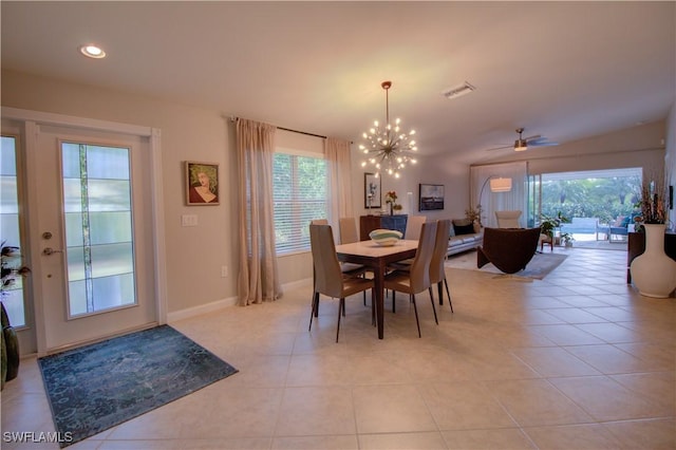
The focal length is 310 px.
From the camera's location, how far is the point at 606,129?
22.5 feet

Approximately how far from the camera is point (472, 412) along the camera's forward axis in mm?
1843

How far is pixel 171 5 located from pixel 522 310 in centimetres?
428

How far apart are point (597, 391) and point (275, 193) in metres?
3.80

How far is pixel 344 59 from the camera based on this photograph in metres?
2.80

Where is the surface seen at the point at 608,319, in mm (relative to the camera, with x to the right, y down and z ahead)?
(2796, 976, 3191)

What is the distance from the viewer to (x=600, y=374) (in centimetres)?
219

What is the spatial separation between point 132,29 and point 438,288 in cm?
379

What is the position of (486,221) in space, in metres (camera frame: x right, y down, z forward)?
(4.42, -0.11, 9.22)

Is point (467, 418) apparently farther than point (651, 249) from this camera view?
No

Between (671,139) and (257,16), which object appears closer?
(257,16)

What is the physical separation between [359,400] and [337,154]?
12.6 feet

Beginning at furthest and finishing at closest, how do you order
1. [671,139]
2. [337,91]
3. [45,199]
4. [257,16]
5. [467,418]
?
[671,139], [337,91], [45,199], [257,16], [467,418]

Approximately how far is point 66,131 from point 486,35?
150 inches

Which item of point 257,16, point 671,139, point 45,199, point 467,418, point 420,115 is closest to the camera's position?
point 467,418

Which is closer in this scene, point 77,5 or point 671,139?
point 77,5

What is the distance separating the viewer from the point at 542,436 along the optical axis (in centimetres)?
164

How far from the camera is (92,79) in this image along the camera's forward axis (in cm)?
271

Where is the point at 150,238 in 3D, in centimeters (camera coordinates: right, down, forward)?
(-198, 14, 326)

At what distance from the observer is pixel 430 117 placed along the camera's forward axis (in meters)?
4.78

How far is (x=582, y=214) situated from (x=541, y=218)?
390cm

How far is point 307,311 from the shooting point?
3684 mm

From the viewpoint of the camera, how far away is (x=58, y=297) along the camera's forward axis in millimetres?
2764
